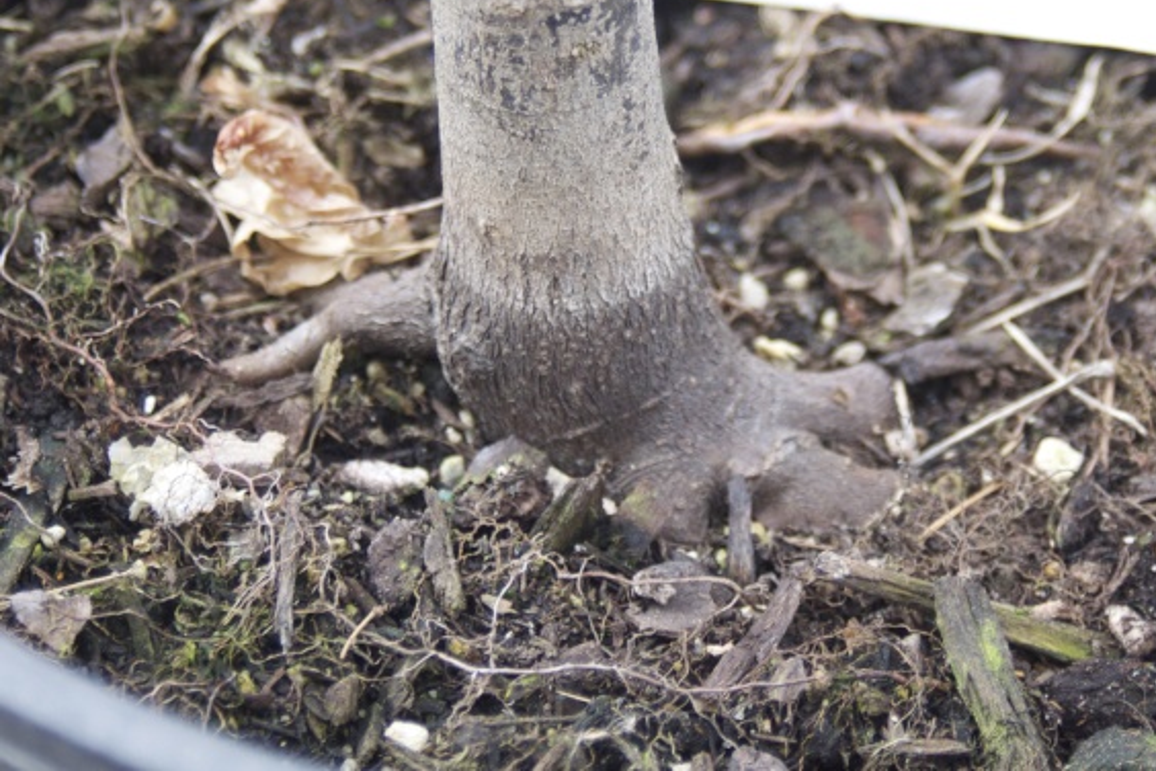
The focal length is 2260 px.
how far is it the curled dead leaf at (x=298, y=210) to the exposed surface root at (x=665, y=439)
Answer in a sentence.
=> The Euclidean distance from the curled dead leaf at (x=298, y=210) to the exposed surface root at (x=665, y=439) measures 0.055 m.
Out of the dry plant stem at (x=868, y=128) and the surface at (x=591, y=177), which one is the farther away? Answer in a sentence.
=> Of the dry plant stem at (x=868, y=128) and the surface at (x=591, y=177), the one sitting further away is the dry plant stem at (x=868, y=128).
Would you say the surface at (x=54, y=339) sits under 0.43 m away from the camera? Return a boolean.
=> True
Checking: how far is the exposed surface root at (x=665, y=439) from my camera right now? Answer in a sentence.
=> The exposed surface root at (x=665, y=439) sits 0.265 m from the camera.
